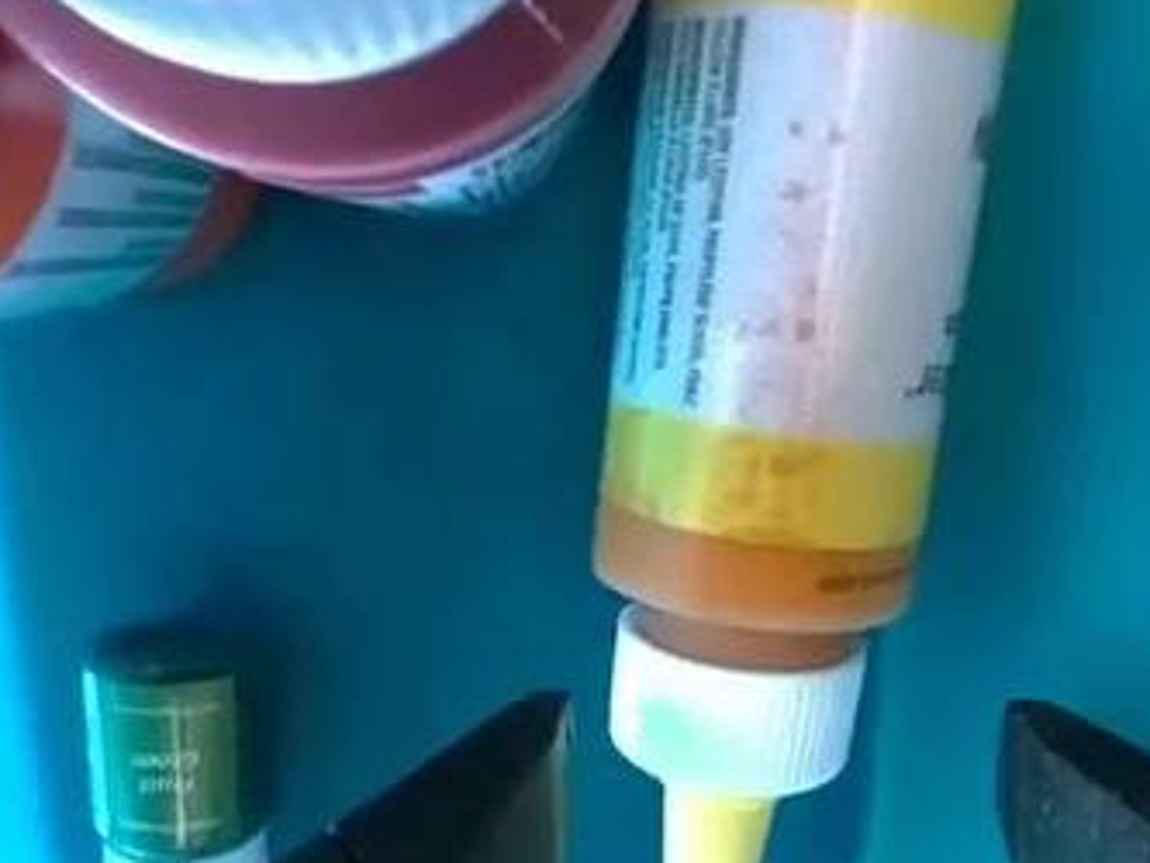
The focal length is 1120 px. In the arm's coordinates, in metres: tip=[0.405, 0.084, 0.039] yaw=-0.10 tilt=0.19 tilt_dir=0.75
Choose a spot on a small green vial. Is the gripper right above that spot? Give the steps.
Small green vial: pixel (170, 754)
Going straight down, the gripper lands at: (811, 753)
Error right in the image ~ -0.064 m
Error up in the image ~ -0.002 m
Image right, in the arm's axes = (cos(yaw), sin(yaw)) = (cos(-0.10), sin(-0.10)) = (0.995, -0.100)
Image up, in the arm's axes = (-sin(yaw), cos(yaw)) = (0.100, 0.995)
Move = error right * image right + error up * image up = -0.064 * (0.995, -0.100) + (-0.002) * (0.100, 0.995) = (-0.064, 0.004) m
New position = tip + move = (0.405, 0.084) + (-0.064, 0.004) = (0.341, 0.088) m
Length of the move = sqrt((-0.064)**2 + 0.004**2) = 0.064 m
Lined up (within 0.02 m)? 0.064 >= 0.02, so no
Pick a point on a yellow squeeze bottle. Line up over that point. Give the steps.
Yellow squeeze bottle: pixel (806, 274)
Going straight down, the gripper lands at: (811, 753)
Error right in the image ~ -0.002 m
Error up in the image ~ 0.045 m
Image right, in the arm's axes = (cos(yaw), sin(yaw)) = (cos(-0.10), sin(-0.10)) = (0.995, -0.100)
Image up, in the arm's axes = (-sin(yaw), cos(yaw)) = (0.100, 0.995)
Move = error right * image right + error up * image up = -0.002 * (0.995, -0.100) + 0.045 * (0.100, 0.995) = (0.003, 0.045) m
New position = tip + move = (0.405, 0.084) + (0.003, 0.045) = (0.408, 0.129) m
Length of the move = sqrt(0.003**2 + 0.045**2) = 0.045 m
Lined up before the move (within 0.02 m)? 0.045 >= 0.02, so no
